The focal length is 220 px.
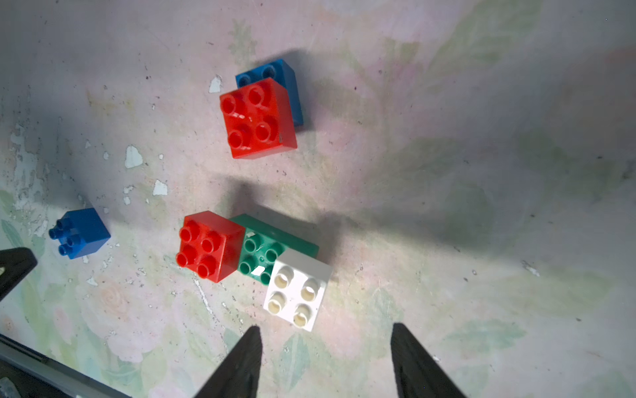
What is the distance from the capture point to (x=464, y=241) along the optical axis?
0.134m

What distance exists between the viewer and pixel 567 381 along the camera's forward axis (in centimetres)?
13.0

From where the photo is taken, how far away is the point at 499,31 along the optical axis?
0.379 ft

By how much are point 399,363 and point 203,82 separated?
20.0cm

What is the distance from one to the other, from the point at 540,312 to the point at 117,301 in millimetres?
354

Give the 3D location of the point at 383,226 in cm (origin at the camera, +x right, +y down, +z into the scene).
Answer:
(4.2, 1.4, 14.5)

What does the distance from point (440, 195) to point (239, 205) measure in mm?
140

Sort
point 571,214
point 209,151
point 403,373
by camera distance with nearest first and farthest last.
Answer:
point 403,373 → point 571,214 → point 209,151

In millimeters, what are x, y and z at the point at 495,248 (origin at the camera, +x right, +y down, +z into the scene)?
(102, 24, 130)

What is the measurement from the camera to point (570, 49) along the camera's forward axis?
109 millimetres

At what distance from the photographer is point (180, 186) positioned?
187 mm

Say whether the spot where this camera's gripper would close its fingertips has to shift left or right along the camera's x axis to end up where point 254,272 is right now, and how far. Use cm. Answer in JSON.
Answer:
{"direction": "left", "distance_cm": 4.5}

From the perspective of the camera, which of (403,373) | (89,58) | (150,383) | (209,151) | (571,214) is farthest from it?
(150,383)

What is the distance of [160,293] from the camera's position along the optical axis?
0.692 feet

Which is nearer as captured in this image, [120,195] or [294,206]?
[294,206]

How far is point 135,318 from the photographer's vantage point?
0.227 meters

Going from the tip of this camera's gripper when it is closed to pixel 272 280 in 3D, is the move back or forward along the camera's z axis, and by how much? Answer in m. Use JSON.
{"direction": "forward", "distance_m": 0.034}

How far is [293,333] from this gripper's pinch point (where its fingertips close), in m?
0.095

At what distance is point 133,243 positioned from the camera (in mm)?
212

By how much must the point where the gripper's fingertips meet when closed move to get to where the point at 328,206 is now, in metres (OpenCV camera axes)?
(0.005, -0.048, 0.058)

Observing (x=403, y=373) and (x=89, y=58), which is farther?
(x=89, y=58)

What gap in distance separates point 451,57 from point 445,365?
17.7cm

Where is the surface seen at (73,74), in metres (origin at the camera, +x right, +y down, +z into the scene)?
(-0.223, -0.109, 0.202)

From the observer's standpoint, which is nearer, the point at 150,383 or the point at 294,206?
the point at 294,206

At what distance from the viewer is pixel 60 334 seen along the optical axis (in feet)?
0.878

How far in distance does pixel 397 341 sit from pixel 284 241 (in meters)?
0.087

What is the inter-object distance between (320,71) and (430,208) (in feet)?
0.347
